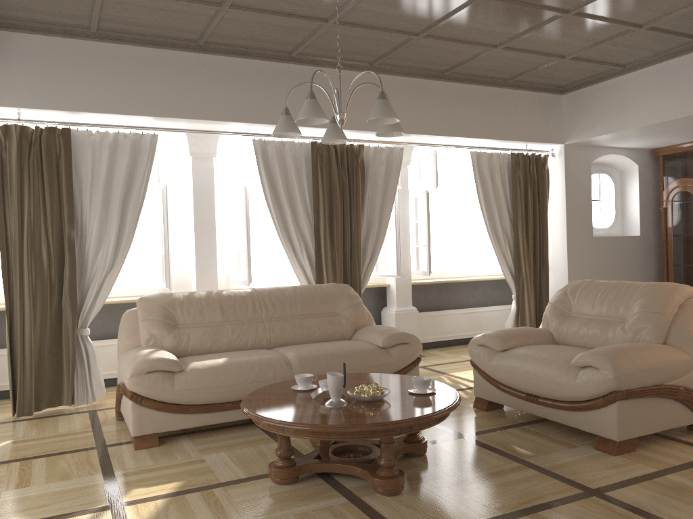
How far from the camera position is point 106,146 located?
4.83 meters

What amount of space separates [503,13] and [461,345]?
3.93m

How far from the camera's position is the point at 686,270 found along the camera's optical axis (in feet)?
23.1

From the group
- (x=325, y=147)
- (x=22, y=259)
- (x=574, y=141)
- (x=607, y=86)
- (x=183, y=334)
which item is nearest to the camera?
(x=183, y=334)

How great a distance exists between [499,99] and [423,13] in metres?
2.24

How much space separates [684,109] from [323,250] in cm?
354

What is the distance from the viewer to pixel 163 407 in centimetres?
369

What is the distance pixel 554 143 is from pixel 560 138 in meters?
0.10

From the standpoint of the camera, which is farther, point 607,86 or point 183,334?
point 607,86

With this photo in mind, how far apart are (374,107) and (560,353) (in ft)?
6.51

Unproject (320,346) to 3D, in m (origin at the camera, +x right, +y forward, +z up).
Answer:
(-0.19, 4.35, -0.63)

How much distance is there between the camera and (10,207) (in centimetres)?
448

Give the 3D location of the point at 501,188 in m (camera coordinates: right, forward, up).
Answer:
(1.70, 6.59, 0.78)

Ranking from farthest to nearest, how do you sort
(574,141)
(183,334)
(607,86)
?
(574,141) > (607,86) > (183,334)

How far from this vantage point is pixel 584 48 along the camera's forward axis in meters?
5.33

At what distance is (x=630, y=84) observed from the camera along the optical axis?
598 cm

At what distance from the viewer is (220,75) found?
16.6 ft

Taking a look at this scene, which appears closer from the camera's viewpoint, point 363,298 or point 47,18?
point 47,18

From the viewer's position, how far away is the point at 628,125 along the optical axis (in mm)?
6023

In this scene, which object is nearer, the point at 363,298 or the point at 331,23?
the point at 331,23

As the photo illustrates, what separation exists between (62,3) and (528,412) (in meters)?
4.11

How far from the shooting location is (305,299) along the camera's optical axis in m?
4.80

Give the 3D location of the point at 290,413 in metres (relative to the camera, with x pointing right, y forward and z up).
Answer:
(-0.27, 2.88, -0.74)
